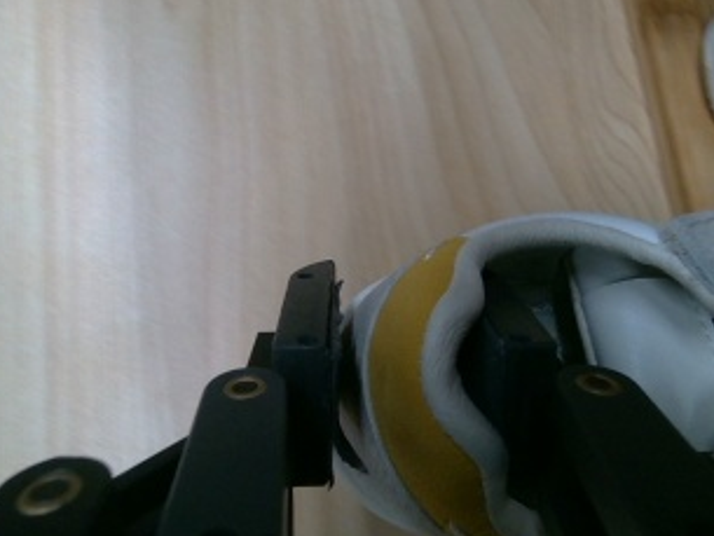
the surface at (588, 90) range from camera = 186 millimeters.
the surface at (303, 153) distance to camera = 166 millimeters.
distance the surface at (635, 71) to the surface at (525, 104) = 47 millimeters.
measured depth of the surface at (333, 499) = 149 millimeters.
